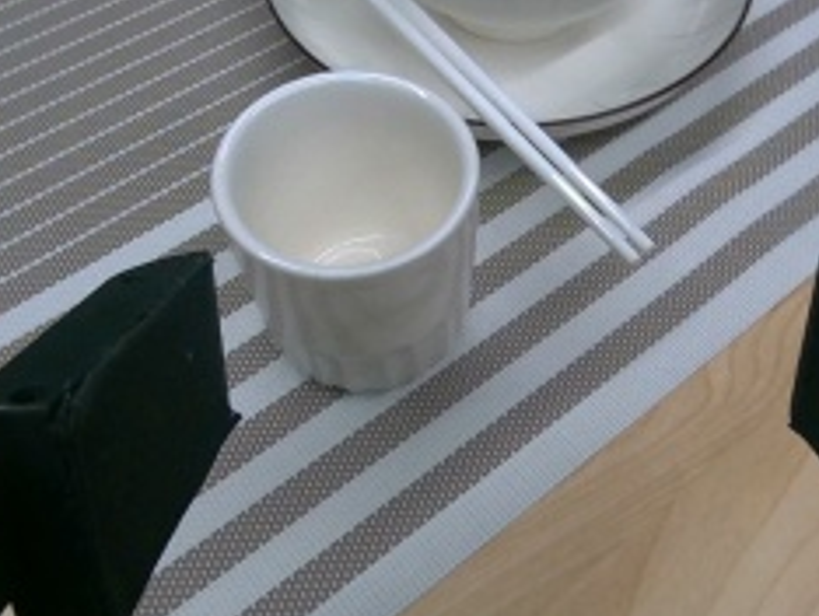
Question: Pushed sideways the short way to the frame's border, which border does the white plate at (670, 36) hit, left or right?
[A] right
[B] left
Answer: A

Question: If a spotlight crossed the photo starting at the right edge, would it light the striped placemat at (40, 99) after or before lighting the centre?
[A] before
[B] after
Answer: B

